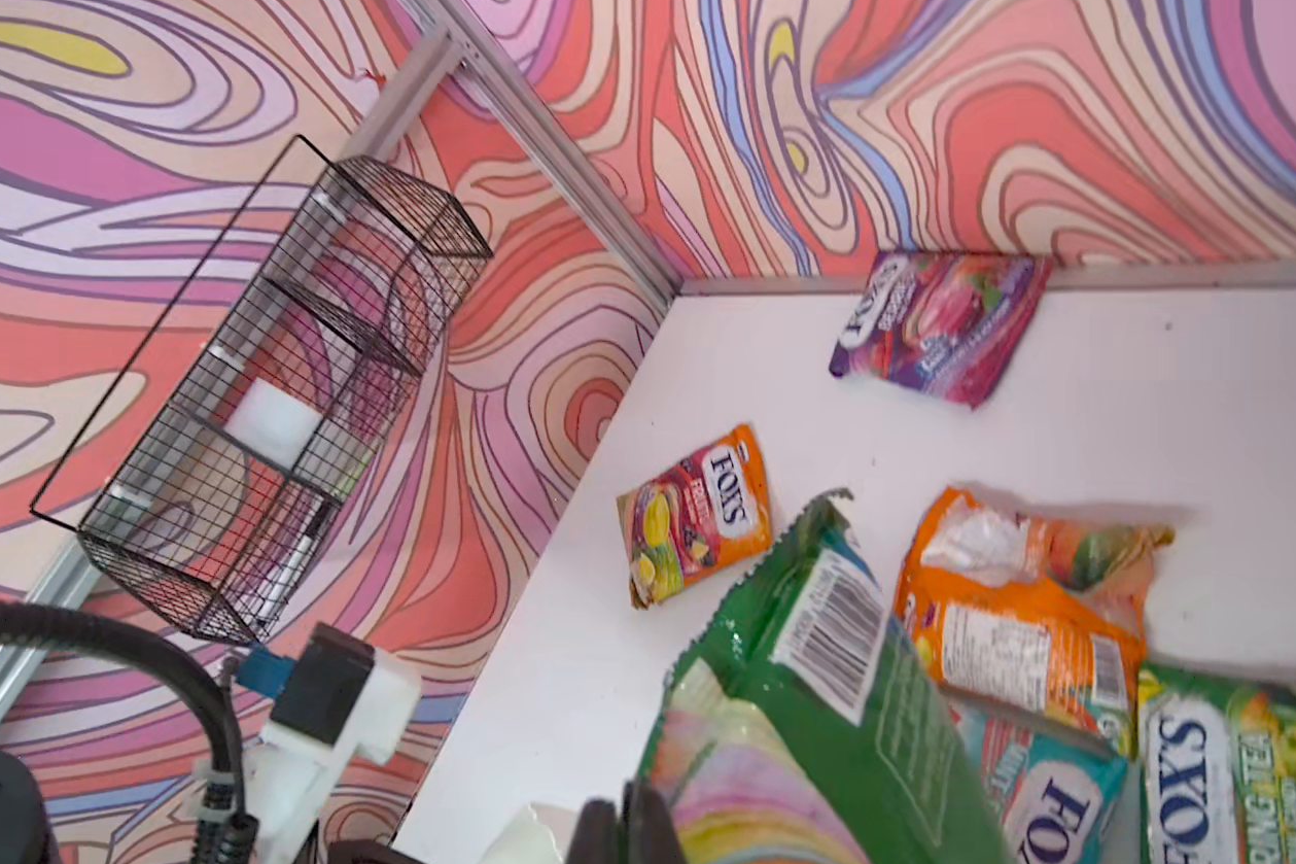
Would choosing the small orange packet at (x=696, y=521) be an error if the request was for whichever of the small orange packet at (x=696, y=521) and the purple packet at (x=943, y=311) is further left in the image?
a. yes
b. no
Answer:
b.
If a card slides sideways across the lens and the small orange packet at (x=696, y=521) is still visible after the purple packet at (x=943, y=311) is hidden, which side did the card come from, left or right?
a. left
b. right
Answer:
b.
